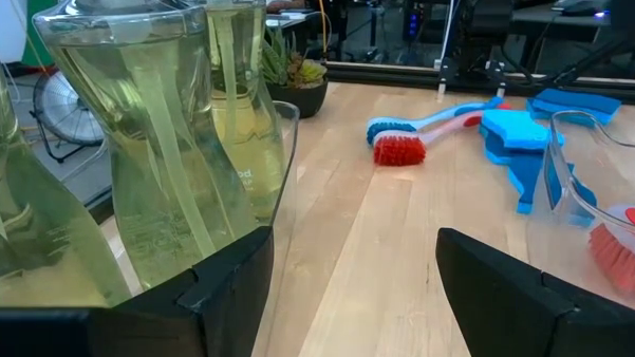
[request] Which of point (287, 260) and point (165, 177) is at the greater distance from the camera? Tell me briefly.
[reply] Out of point (287, 260) and point (165, 177), the one further from the camera is point (287, 260).
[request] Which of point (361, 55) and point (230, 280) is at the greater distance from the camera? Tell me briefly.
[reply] Out of point (361, 55) and point (230, 280), the one further from the camera is point (361, 55).
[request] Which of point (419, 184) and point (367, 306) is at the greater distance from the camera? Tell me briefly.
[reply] Out of point (419, 184) and point (367, 306), the one further from the camera is point (419, 184).
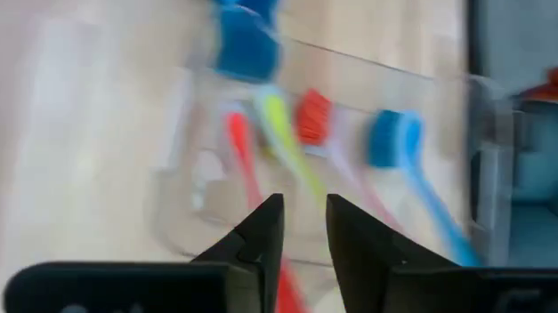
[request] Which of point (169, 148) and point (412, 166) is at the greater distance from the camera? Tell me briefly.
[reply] Out of point (169, 148) and point (412, 166), the one further from the camera is point (412, 166).
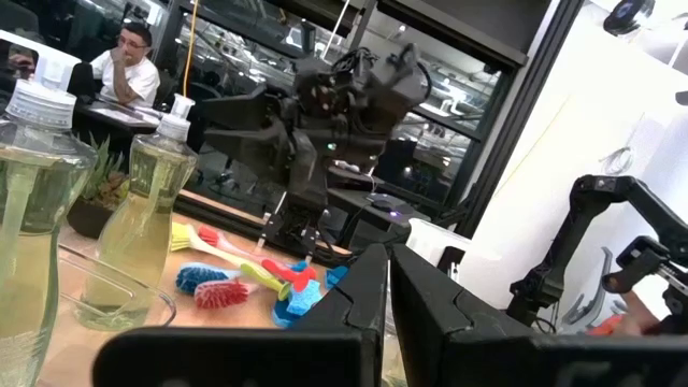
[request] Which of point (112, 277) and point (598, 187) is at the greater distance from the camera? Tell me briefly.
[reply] Out of point (112, 277) and point (598, 187), the one further from the camera is point (598, 187).
